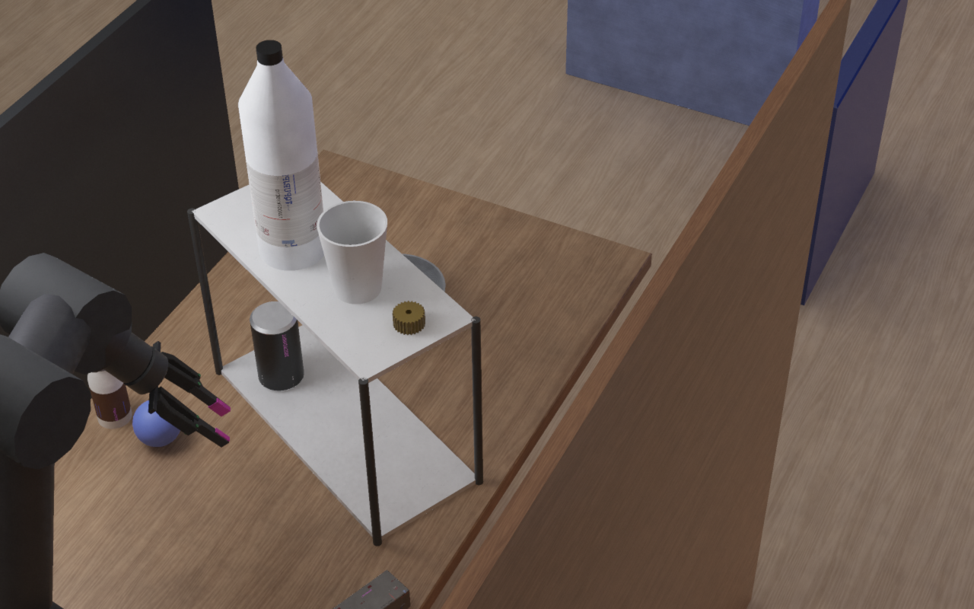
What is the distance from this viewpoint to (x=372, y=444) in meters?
2.017

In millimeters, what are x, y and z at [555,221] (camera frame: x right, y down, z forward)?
(160, -193, 3800)

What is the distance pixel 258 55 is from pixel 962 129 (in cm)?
257.4

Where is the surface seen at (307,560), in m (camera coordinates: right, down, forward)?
(-0.234, 0.333, 2.135)

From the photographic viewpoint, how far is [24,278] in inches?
75.22

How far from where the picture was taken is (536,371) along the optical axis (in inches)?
93.77

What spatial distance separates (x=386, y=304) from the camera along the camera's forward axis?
2.041m

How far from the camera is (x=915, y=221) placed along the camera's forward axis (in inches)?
149.11

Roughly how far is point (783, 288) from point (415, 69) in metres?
2.089

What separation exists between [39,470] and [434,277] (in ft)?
2.768

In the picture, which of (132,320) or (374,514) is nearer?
(374,514)

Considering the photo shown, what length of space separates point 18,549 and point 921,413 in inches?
82.36

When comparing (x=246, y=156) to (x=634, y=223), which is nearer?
(x=246, y=156)

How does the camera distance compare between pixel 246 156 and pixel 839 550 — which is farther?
pixel 839 550

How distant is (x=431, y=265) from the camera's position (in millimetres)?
2462

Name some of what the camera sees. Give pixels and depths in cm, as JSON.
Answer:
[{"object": "can", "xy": [276, 346], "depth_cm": 228.0}, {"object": "cup", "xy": [354, 249], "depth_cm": 196.4}]

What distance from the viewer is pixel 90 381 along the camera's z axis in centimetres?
225.4

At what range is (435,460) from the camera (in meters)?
2.247
